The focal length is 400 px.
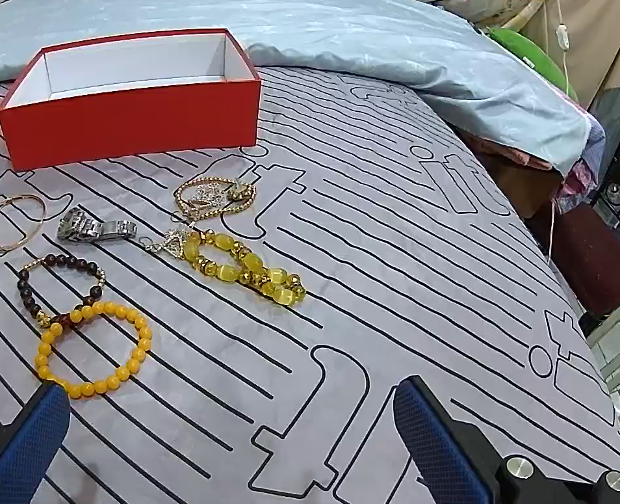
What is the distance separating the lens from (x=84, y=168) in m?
0.300

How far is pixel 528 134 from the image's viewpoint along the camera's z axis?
592 millimetres

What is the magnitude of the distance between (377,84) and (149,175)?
1.227ft

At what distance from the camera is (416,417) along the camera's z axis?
10.1cm

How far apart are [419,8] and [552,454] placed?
115.3 cm

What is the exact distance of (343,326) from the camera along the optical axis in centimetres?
24.4

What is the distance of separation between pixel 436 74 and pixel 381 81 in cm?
9.4

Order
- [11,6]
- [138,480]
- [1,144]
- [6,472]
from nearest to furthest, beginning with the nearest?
[6,472]
[138,480]
[1,144]
[11,6]

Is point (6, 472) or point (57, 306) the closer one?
point (6, 472)

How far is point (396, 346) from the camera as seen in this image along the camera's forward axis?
9.49 inches

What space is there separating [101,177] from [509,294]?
0.343 m

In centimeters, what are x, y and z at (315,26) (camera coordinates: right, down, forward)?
(2.4, -36.8, 59.1)

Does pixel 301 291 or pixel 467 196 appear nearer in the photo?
pixel 301 291

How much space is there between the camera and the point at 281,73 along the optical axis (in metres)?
0.492

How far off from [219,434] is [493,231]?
284 mm

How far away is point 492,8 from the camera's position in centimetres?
105.1

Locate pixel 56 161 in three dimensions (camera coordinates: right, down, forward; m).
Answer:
(-0.217, -0.083, 0.296)

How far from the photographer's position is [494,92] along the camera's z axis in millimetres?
582

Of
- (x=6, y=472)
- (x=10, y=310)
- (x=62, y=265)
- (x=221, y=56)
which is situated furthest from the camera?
(x=221, y=56)

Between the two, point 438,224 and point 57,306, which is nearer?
point 57,306

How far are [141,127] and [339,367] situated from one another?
24.4 centimetres

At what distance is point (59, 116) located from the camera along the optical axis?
0.875 ft

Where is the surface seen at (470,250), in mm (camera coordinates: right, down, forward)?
(133, -2, 314)
